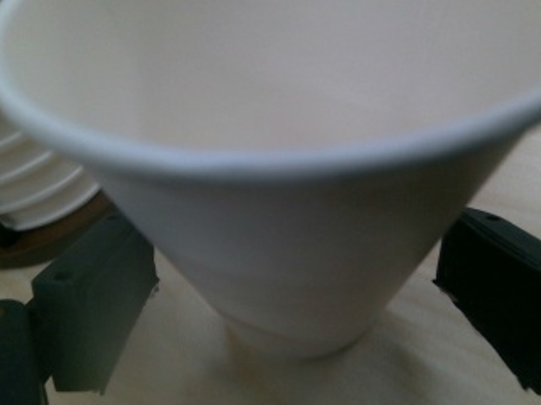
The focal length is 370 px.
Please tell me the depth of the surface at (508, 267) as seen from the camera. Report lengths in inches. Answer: 2.9
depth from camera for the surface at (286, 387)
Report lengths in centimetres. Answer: 11.7
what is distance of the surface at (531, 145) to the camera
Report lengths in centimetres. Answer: 17.1
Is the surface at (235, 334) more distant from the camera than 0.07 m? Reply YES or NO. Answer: YES
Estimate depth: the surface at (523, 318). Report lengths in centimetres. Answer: 7.1
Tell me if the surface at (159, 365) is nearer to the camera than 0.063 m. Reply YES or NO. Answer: NO
